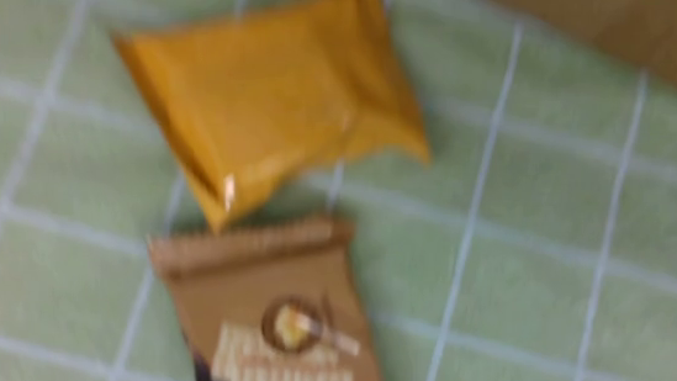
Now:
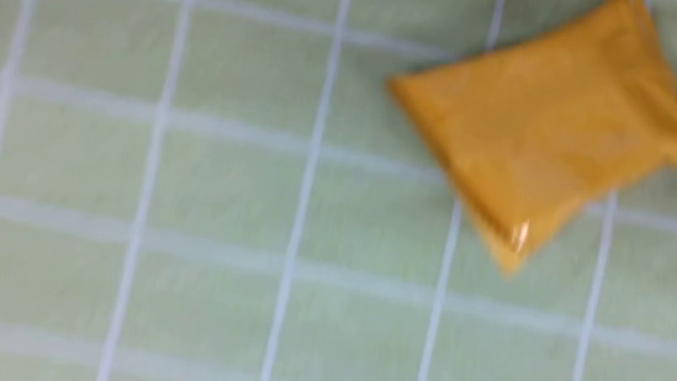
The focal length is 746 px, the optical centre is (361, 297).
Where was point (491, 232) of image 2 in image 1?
[200, 187]
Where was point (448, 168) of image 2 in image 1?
[164, 124]
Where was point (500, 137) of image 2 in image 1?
[213, 98]
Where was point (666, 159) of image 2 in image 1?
[374, 136]
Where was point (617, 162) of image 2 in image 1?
[323, 132]
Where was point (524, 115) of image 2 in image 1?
[238, 80]
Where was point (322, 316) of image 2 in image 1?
[33, 261]
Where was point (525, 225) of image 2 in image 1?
[231, 179]
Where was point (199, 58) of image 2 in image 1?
out of view
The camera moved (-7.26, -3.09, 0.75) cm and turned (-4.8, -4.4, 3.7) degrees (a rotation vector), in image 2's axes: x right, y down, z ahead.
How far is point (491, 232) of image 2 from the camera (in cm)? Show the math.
Match in image 1: (200, 187)
Lens distortion: small
Without the rotation = (200, 187) rotated by (4.8, 4.4, -3.7) degrees = (248, 133)
Disparity in x = 248 - 491 = -243 px
Pixels from centre = 248 - 361 = -113 px
Depth = (focal length * move right - pixels from centre * move ahead) / disparity = (746 * (-7.26) - (-113) * 0.75) / (-243) = (-5415.96 - (-84.75)) / (-243) = -5331.21 / (-243) = 21.9 cm
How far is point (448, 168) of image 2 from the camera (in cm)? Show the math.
Match in image 1: (164, 124)
Lens distortion: small
Without the rotation = (164, 124) rotated by (4.8, 4.4, -3.7) degrees = (208, 72)
Disparity in x = 208 - 448 = -240 px
Pixels from centre = 208 - 361 = -153 px
Depth = (focal length * move right - pixels from centre * move ahead) / disparity = (746 * (-7.26) - (-153) * 0.75) / (-240) = (-5415.96 - (-114.75)) / (-240) = -5301.21 / (-240) = 22.1 cm
